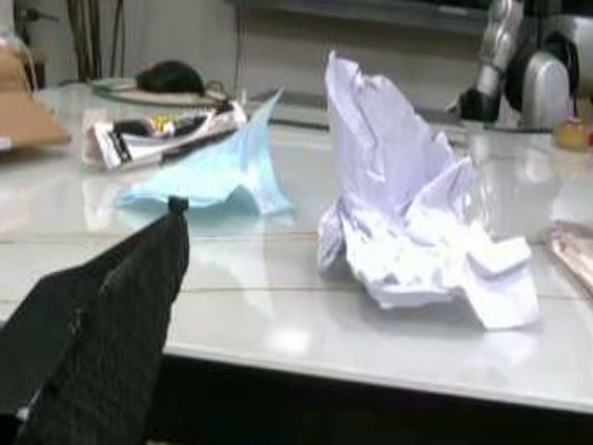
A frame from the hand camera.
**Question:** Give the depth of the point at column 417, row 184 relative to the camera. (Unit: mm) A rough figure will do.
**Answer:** About 374 mm

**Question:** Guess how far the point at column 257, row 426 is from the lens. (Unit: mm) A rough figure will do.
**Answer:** About 274 mm

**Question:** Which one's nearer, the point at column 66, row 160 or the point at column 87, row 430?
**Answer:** The point at column 87, row 430

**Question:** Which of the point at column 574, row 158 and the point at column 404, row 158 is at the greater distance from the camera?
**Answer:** The point at column 574, row 158

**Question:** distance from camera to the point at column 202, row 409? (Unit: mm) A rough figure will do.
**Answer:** About 275 mm

